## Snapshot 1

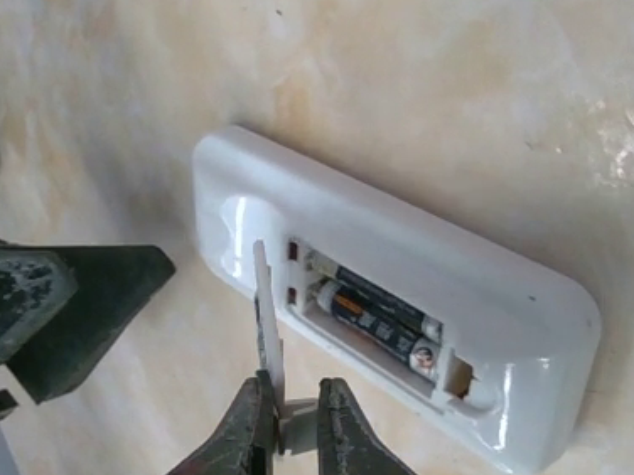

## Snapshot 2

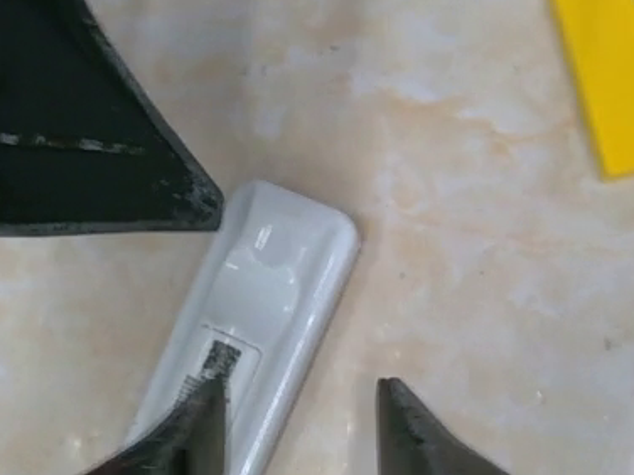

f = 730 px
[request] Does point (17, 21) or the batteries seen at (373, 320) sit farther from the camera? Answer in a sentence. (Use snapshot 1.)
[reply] Checking point (17, 21) against the batteries seen at (373, 320), the farther from the camera turns out to be point (17, 21).
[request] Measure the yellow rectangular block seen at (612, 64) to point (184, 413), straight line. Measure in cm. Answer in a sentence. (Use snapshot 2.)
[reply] In the real scene, the yellow rectangular block seen at (612, 64) and point (184, 413) are separated by 19.8 cm, point to point.
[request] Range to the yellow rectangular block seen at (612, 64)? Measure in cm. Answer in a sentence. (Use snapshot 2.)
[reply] The distance between the lens and the yellow rectangular block seen at (612, 64) is 24.9 cm.
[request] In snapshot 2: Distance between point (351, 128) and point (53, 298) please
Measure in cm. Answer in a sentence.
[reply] Point (351, 128) and point (53, 298) are 13.4 cm apart.
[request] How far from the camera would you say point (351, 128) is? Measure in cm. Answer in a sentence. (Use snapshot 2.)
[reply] The distance between the lens and point (351, 128) is 27.6 cm.
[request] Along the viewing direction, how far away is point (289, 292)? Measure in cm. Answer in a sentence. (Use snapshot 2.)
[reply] The distance from the camera to point (289, 292) comes out to 26.6 cm.
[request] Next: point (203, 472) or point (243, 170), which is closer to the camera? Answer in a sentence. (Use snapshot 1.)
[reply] Of point (203, 472) and point (243, 170), nearest the camera position is point (203, 472).
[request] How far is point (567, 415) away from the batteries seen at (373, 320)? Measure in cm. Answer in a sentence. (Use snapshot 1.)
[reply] A straight line from point (567, 415) to the batteries seen at (373, 320) would be 5.1 cm long.
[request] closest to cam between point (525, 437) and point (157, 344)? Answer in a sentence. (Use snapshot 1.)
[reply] Between point (525, 437) and point (157, 344), the one that comes first in depth is point (525, 437).
